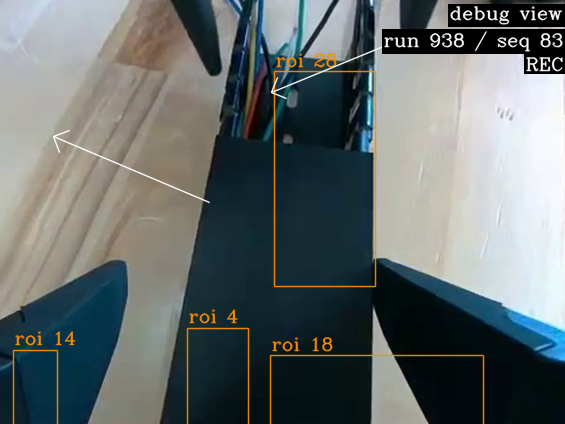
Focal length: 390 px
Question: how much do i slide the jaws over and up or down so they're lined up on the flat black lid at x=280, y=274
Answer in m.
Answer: 0.003m right / 0.007m up.

